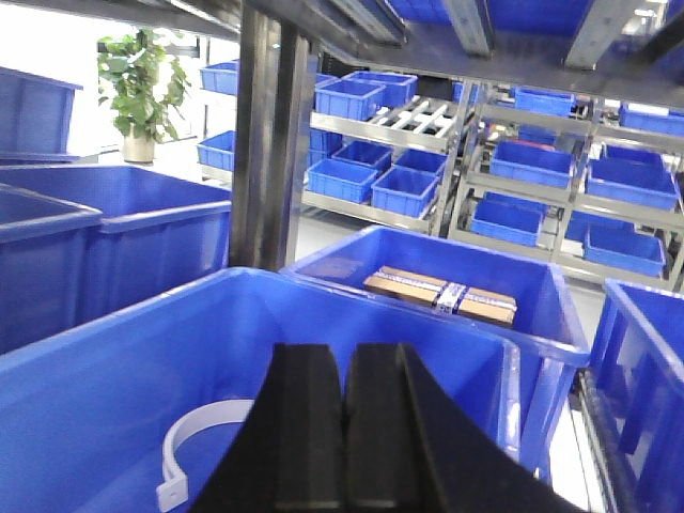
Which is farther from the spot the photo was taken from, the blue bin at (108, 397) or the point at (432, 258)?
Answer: The point at (432, 258) sits farther back.
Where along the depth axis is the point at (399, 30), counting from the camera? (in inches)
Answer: About 32.6 inches from the camera.
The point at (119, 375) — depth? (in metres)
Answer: Approximately 0.437 metres.
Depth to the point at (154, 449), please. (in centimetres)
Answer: Roughly 50.9 centimetres from the viewpoint.
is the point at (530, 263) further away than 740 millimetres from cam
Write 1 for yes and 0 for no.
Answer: 1
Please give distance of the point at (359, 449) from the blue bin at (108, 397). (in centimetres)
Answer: They're about 40.6 centimetres apart.
